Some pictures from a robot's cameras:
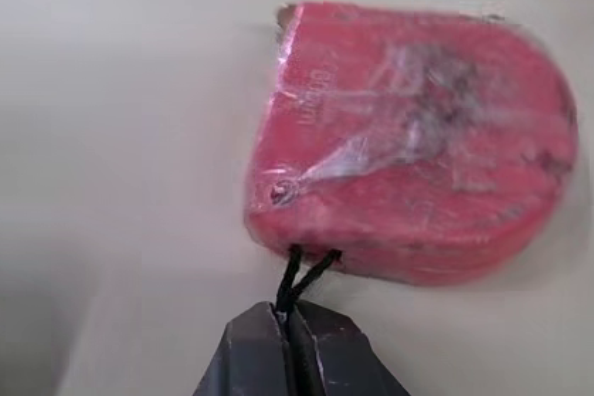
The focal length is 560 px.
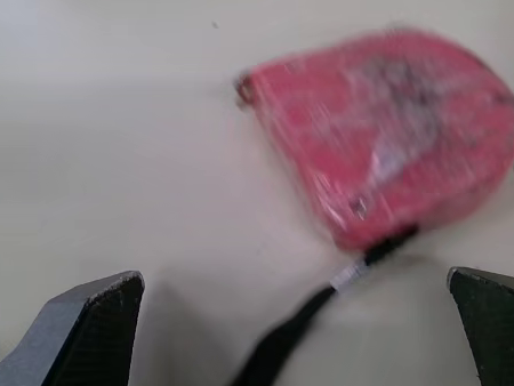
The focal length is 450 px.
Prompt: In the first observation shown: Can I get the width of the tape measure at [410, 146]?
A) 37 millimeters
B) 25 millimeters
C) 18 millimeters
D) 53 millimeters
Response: D) 53 millimeters

